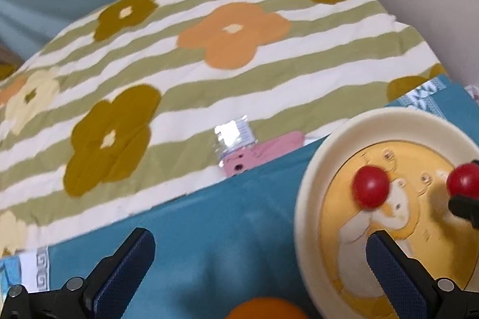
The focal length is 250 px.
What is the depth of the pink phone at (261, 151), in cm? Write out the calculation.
Real size ≈ 15.1 cm
Edge pixels: (222, 168), (303, 135)
Size in the image = √((303 − 222)² + (168 − 135)²) = 87 px
Depth = focal length × real size ÷ size in the image = 250 × 15.1 ÷ 87 = 43.4 cm
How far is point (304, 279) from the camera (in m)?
0.138
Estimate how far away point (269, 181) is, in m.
0.211
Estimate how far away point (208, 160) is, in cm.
42.2
